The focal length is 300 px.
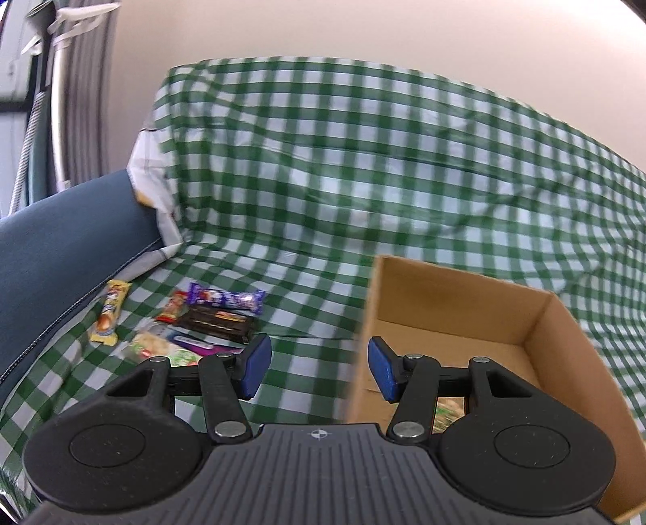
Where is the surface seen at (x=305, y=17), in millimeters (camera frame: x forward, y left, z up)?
(570, 35, 643)

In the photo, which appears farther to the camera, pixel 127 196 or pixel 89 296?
pixel 127 196

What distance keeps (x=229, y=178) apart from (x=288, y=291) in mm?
260

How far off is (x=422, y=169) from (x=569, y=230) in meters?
0.384

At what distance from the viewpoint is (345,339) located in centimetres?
42.6

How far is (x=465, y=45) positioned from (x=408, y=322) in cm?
70.4

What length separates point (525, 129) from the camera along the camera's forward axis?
0.507 meters

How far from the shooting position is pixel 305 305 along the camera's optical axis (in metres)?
0.477

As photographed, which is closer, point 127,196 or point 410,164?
point 127,196

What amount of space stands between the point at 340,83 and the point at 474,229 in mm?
408

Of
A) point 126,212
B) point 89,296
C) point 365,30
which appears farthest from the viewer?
point 365,30

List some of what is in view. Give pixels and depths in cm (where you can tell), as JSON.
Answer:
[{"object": "yellow packet", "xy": [108, 317], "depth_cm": 34.7}, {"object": "dark bar", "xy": [215, 323], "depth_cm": 39.5}, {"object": "purple packet", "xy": [226, 298], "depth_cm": 44.0}, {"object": "cardboard box", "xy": [544, 323], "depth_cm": 34.9}, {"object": "checked cloth", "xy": [363, 161], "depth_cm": 56.1}, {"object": "green-and-white packet", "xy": [161, 350]}]

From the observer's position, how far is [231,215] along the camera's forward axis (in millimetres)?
602

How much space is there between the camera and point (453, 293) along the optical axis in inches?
14.83

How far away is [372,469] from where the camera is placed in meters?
0.045

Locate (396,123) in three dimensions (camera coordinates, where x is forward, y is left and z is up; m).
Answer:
(0.536, -0.152, 0.290)

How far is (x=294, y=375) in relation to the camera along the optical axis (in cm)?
35.8

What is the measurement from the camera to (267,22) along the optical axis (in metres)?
0.585
